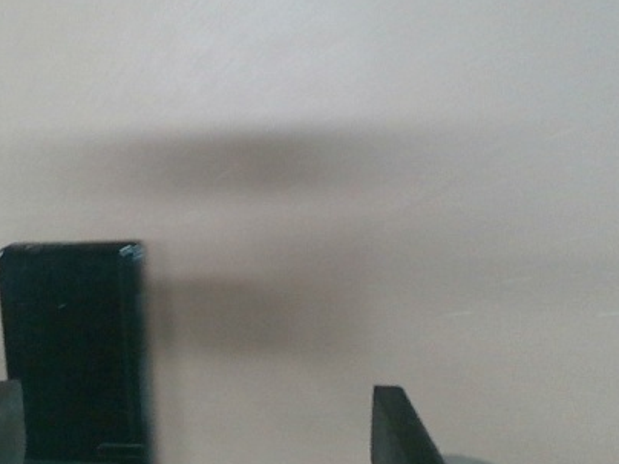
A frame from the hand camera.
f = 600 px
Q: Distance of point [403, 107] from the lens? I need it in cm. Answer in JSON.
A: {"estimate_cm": 28.3}
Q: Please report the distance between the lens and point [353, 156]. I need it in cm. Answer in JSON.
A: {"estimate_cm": 28.6}
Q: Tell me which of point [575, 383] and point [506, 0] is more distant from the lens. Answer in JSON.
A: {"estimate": "point [575, 383]"}
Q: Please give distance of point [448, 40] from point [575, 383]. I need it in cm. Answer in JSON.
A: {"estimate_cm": 18.4}
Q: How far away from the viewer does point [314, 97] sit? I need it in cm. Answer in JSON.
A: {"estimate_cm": 27.8}
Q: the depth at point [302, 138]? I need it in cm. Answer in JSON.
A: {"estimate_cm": 28.2}
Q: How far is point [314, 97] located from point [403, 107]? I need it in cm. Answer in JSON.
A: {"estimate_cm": 4.2}
